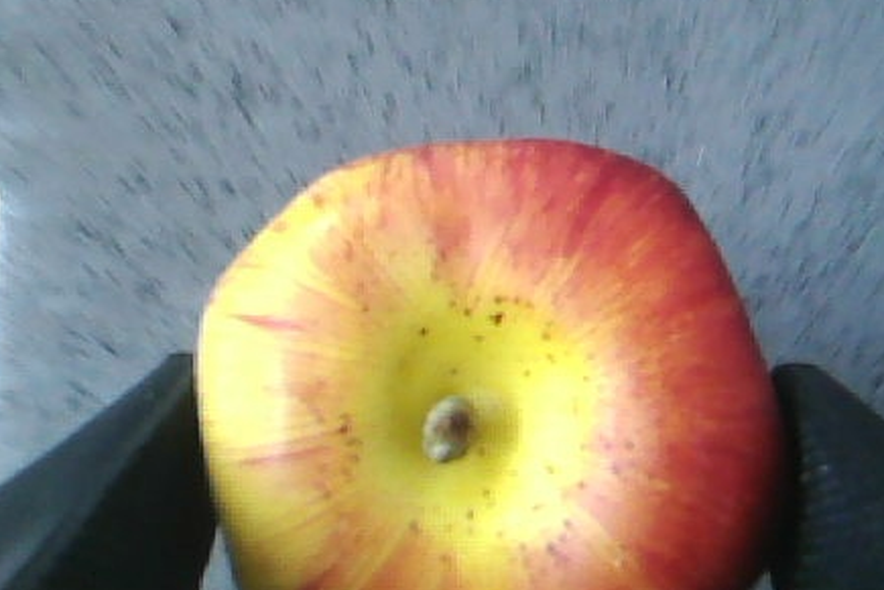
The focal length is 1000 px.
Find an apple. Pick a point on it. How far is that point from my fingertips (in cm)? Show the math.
Where the fingertips would meet: pixel (499, 434), depth ≈ 12.0 cm
Apple: pixel (490, 426), depth ≈ 10.3 cm
Forward = object depth - fingertip depth = 10.3 - 12.0 = -1.7 cm
Right of the fingertips ≈ -0.1 cm
Down from the fingertips ≈ -0.5 cm
Distance = √(forward² + right² + down²) = √((-1.7)² + (-0.1)² + (-0.5)²) = 1.8 cm
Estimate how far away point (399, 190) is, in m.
0.11
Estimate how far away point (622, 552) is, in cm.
9.7
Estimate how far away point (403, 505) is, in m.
0.10
